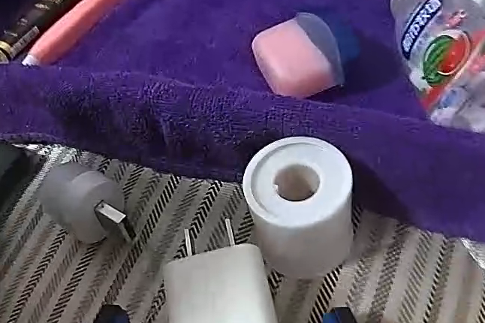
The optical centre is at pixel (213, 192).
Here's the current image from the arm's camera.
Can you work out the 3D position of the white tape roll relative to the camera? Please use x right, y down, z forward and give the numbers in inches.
(0.8, -0.2, 4.8)

